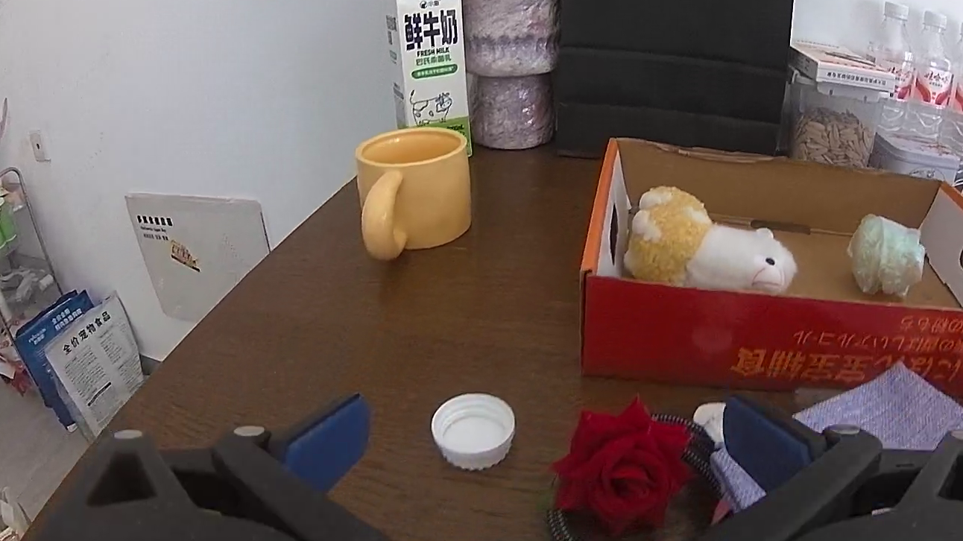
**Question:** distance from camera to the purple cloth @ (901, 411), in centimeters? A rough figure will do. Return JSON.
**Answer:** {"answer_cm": 24}

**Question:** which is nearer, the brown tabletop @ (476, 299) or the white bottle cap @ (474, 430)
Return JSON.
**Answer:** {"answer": "white bottle cap"}

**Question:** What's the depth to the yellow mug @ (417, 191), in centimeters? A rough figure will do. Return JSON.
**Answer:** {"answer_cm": 42}

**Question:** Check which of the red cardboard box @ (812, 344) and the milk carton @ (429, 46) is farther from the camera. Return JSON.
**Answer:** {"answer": "milk carton"}

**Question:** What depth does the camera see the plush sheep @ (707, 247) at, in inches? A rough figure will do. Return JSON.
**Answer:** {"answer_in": 14}

